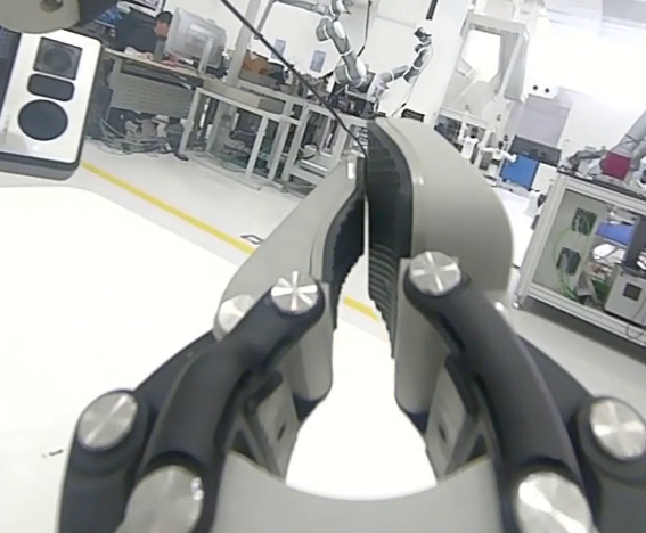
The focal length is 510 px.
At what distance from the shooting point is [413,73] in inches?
182.41

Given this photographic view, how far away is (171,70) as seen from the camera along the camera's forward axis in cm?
402.5

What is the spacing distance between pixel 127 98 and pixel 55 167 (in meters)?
4.333

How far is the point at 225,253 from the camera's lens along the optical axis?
8.850 ft

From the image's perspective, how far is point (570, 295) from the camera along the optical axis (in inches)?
126.89

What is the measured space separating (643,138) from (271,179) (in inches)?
111.36

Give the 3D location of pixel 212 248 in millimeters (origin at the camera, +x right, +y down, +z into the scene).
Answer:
(-557, -128, 2705)

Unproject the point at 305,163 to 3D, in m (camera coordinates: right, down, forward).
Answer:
(-0.138, -0.947, 4.410)

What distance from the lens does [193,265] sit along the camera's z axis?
724 mm

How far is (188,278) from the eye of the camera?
2.242ft

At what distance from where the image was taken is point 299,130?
422.9 centimetres

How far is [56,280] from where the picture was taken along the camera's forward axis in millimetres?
579

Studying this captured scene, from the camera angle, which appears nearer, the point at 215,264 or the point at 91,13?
the point at 91,13

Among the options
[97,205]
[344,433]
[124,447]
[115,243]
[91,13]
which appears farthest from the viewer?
[97,205]

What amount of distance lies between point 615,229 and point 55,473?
12.493ft

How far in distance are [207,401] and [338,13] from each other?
4220mm

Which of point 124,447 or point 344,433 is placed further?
point 344,433

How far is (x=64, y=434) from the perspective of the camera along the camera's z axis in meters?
0.400

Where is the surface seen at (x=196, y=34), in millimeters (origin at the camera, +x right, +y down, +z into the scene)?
(-1119, -2064, 4228)

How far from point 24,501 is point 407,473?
0.906 feet

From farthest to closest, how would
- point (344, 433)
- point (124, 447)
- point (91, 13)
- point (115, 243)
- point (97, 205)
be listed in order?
point (97, 205)
point (115, 243)
point (344, 433)
point (91, 13)
point (124, 447)

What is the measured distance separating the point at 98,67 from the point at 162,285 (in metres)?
0.432
